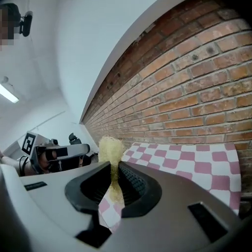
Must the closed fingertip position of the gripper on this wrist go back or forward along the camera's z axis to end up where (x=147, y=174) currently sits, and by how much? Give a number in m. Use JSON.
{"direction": "back", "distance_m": 0.037}

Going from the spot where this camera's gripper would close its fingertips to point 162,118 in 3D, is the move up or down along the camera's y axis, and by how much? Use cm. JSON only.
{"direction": "up", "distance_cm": 10.1}

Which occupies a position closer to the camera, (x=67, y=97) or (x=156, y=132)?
(x=156, y=132)

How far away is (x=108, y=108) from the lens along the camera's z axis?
836mm

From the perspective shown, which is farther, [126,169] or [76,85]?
[76,85]

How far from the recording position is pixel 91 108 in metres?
1.199

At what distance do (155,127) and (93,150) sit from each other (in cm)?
280.0

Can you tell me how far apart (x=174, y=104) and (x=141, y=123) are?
298mm

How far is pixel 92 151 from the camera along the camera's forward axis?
2670mm

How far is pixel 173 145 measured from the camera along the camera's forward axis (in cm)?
48.7

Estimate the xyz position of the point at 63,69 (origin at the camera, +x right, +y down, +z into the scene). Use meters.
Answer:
(-1.065, -1.032, 0.838)

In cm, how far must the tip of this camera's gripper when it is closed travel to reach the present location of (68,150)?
10.7

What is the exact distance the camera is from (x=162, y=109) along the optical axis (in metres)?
0.439

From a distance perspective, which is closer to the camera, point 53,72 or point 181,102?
point 181,102

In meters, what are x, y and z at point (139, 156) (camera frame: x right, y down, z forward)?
(0.109, 0.239, 0.561)

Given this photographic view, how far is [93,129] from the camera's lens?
5.802 feet

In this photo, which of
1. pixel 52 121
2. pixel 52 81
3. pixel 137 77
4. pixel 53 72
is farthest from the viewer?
pixel 52 121

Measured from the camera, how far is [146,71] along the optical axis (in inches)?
14.72

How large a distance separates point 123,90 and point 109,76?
185 mm

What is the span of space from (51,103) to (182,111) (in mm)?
3517

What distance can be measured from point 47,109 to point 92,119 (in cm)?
219.8

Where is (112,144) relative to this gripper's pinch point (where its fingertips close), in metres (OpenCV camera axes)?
(0.004, -0.025, 0.002)

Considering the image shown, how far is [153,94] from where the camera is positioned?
16.85 inches

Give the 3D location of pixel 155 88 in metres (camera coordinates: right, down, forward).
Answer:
(0.175, -0.217, 0.401)

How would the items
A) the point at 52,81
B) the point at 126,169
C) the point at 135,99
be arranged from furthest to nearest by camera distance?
the point at 52,81 → the point at 135,99 → the point at 126,169

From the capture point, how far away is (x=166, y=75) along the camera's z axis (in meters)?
0.324

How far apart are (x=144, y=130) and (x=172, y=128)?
0.224 metres
